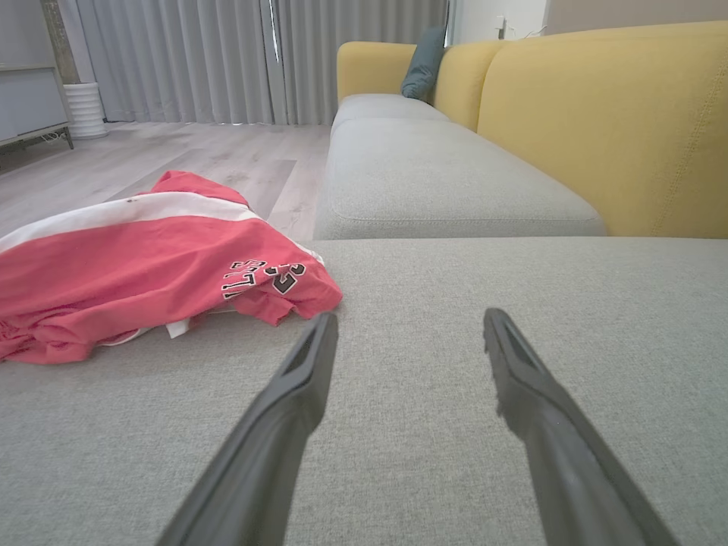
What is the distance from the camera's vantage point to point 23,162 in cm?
232.1

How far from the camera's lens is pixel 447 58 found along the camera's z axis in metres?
2.080

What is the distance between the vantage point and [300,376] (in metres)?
0.082

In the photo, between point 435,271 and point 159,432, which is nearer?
point 159,432

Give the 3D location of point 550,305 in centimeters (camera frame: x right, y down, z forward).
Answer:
(16.9, 2.9, 31.7)

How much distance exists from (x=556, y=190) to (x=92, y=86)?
3.350 m

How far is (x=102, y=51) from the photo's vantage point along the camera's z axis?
3.343 m

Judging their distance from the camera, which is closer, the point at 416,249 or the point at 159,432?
the point at 159,432

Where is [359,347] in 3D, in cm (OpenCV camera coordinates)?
(-0.3, 5.7, 28.2)

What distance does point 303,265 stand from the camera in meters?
0.304

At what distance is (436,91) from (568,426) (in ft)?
8.238

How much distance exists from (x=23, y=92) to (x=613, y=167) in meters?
2.956

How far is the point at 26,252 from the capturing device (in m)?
0.278

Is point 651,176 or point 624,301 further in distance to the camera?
point 651,176

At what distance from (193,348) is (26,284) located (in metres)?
0.121

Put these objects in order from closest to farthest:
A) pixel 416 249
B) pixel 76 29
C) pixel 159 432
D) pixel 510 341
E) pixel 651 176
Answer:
1. pixel 510 341
2. pixel 159 432
3. pixel 416 249
4. pixel 651 176
5. pixel 76 29

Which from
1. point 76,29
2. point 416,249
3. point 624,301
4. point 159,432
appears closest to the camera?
point 159,432

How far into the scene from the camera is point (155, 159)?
2389 mm

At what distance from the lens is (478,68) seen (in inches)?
61.81

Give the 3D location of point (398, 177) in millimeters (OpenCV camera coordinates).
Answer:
(70, -190, 748)

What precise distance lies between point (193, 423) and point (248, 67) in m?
3.833

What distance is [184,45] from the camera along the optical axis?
131.70 inches

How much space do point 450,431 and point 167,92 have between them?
161.76 inches
